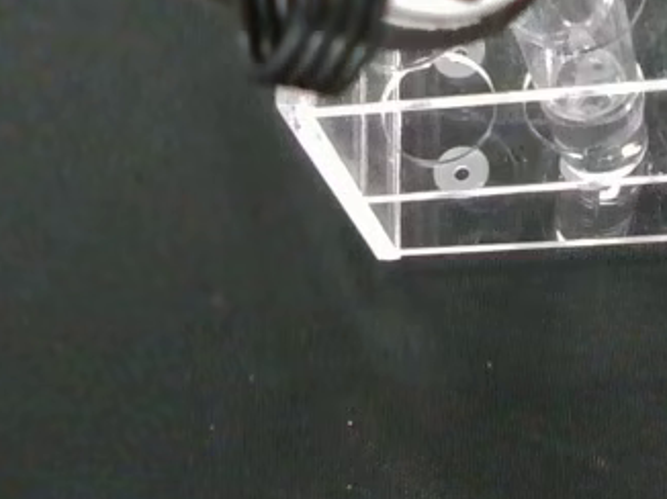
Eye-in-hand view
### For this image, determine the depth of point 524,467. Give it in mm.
227 millimeters

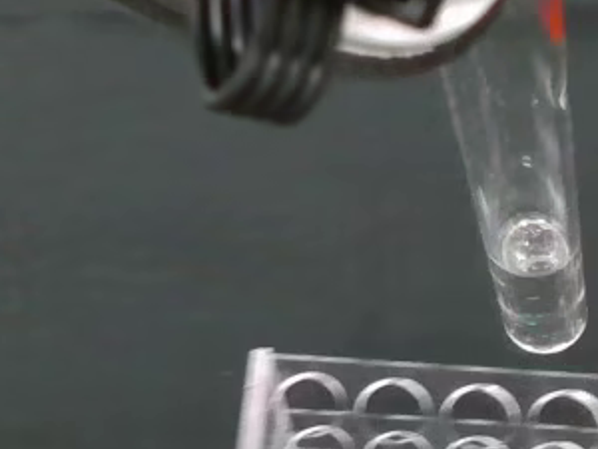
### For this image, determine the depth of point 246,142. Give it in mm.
484 millimeters

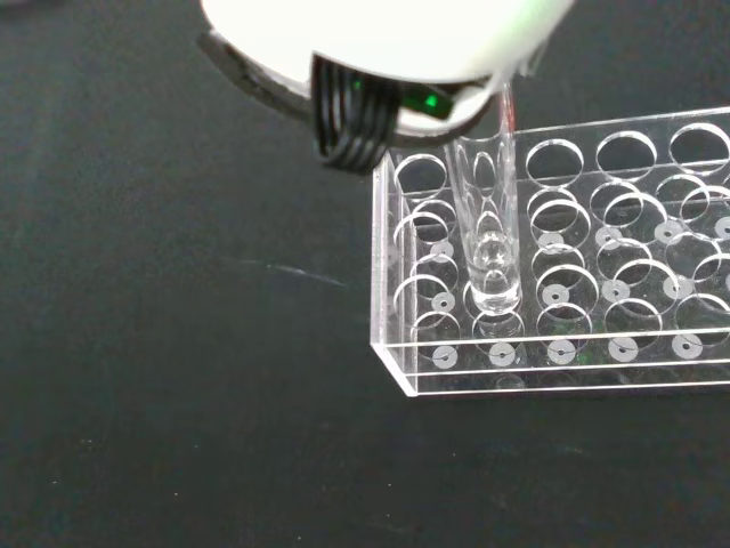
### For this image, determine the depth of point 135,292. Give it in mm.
351 millimeters

